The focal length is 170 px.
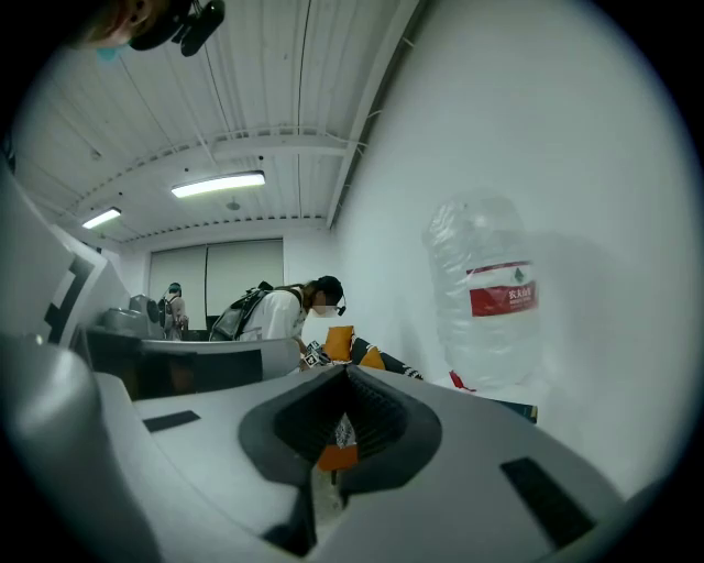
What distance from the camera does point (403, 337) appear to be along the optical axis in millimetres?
1098

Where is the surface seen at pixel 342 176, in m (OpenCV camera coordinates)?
(-0.079, -1.357, 1.860)

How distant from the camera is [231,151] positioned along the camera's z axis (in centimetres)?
119.3

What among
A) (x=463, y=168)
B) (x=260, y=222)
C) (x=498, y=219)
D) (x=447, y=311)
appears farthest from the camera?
(x=260, y=222)

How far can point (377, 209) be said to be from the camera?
1.36 meters

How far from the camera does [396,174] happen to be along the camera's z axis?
1009 millimetres

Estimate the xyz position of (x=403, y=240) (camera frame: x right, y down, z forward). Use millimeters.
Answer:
(355, -294, 1040)

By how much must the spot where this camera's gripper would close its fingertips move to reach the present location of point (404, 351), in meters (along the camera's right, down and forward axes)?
(0.392, 0.409, 0.976)

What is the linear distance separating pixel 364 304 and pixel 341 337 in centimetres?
65.9

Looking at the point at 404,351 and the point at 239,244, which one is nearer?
the point at 404,351

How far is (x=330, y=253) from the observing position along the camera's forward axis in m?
3.13

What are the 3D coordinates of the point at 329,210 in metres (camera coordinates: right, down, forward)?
(-0.337, -1.291, 2.724)

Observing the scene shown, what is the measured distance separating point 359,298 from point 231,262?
8.888ft

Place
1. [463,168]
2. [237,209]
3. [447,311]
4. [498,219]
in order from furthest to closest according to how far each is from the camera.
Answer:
[237,209]
[463,168]
[447,311]
[498,219]

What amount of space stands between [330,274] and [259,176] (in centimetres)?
196.1

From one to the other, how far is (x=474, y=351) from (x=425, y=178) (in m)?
0.86

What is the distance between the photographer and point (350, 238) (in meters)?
2.22

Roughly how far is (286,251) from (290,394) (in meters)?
3.25

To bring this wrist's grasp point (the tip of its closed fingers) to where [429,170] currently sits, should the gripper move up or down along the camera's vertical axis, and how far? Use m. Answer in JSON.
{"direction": "up", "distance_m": 0.644}

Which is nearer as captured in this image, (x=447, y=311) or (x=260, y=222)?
(x=447, y=311)

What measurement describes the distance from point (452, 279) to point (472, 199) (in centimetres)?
19.0

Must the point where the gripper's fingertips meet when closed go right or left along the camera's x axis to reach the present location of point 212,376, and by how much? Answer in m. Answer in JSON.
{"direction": "left", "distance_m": 0.059}

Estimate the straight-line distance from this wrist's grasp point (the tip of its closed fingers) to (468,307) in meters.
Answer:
0.33

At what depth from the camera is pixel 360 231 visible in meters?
1.82

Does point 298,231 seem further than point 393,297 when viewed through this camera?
Yes

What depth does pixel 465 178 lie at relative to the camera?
1.707 feet

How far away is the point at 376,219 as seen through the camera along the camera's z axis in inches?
54.85
